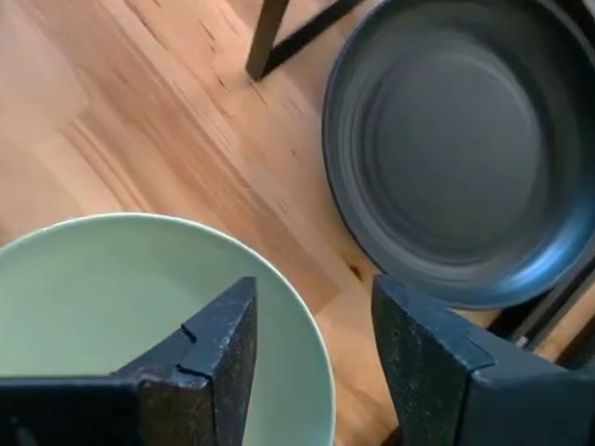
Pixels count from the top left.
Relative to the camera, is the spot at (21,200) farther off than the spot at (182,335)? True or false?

True

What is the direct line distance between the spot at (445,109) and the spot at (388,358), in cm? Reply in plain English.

The spot at (388,358) lies at a distance from the spot at (445,109) of about 20.7 cm.

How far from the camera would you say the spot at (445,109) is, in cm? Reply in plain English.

The photo places the spot at (445,109) at a depth of 25.8 cm.

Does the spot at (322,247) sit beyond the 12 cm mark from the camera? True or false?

True

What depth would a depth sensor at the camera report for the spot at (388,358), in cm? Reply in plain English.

From the lens, the spot at (388,358) is about 9.3 cm away.

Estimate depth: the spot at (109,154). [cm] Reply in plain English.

From the viewpoint of this photo, the spot at (109,154) is 21.0 cm away.

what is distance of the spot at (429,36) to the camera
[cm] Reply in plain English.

In camera coordinates, the spot at (429,36) has a depth of 25.0 cm.

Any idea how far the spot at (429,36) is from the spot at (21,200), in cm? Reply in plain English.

From the spot at (429,36) to the spot at (21,200) it is 25.0 cm.

